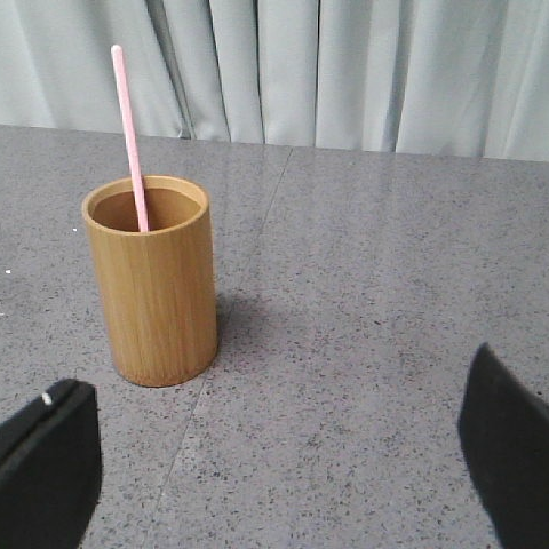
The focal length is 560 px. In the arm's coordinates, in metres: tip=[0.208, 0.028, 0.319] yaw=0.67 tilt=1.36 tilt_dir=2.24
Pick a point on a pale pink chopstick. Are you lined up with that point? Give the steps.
Pale pink chopstick: at (117, 54)
Spot straight below the gripper: below the picture
Gap right in the picture: about -0.094 m
Gap up in the picture: about 0.284 m
Picture right, in the arm's axes = (cos(yaw), sin(yaw)) = (cos(0.67), sin(0.67)) = (0.784, 0.621)
Picture up, in the arm's axes = (-sin(yaw), cos(yaw)) = (-0.621, 0.784)
Move = gap right * picture right + gap up * picture up = -0.094 * (0.784, 0.621) + 0.284 * (-0.621, 0.784) = (-0.250, 0.164) m
Goal = tip + move = (0.208, 0.028) + (-0.250, 0.164) = (-0.042, 0.192) m
Length of the move = sqrt((-0.250)^2 + 0.164^2) = 0.299 m
Lined up (within 0.02 m)? 0.299 >= 0.02, so no
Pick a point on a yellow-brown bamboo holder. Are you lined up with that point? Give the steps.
Yellow-brown bamboo holder: at (156, 273)
Spot straight below the gripper: below the picture
Gap right in the picture: about -0.075 m
Gap up in the picture: about 0.210 m
Picture right, in the arm's axes = (cos(yaw), sin(yaw)) = (cos(0.67), sin(0.67)) = (0.784, 0.621)
Picture up, in the arm's axes = (-sin(yaw), cos(yaw)) = (-0.621, 0.784)
Move = gap right * picture right + gap up * picture up = -0.075 * (0.784, 0.621) + 0.210 * (-0.621, 0.784) = (-0.189, 0.118) m
Goal = tip + move = (0.208, 0.028) + (-0.189, 0.118) = (0.019, 0.146) m
Length of the move = sqrt((-0.189)^2 + 0.118^2) = 0.223 m
Lined up (within 0.02 m)? 0.223 >= 0.02, so no
